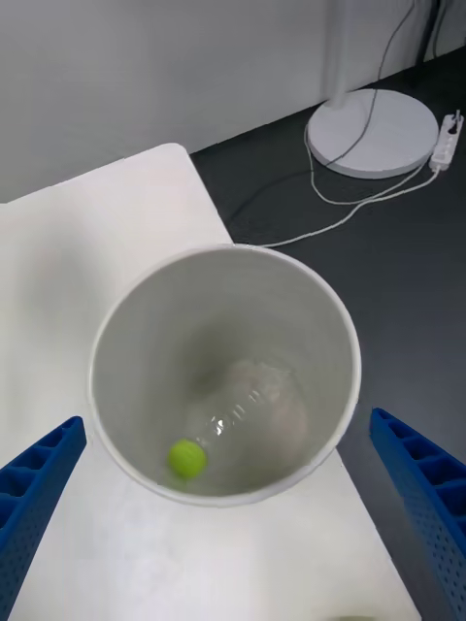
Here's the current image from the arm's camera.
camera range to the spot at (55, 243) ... 0.68 m
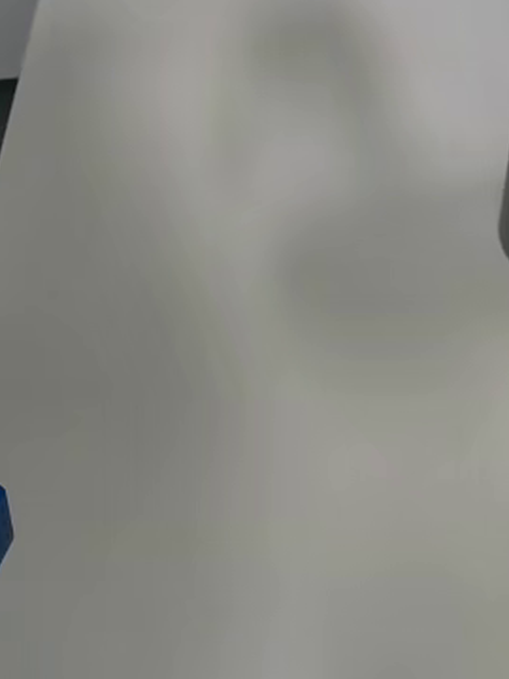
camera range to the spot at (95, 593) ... 0.44 m
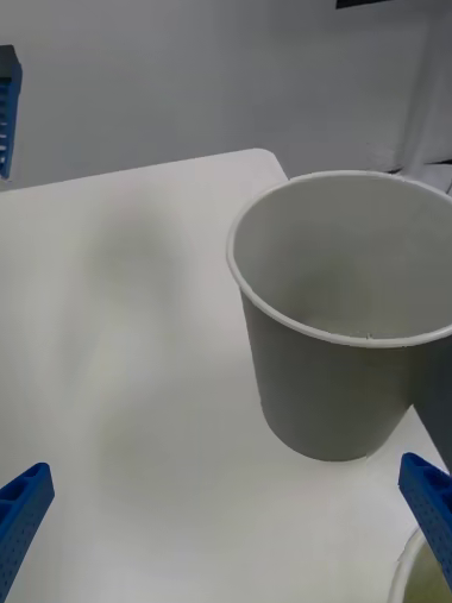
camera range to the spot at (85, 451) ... 0.51 m
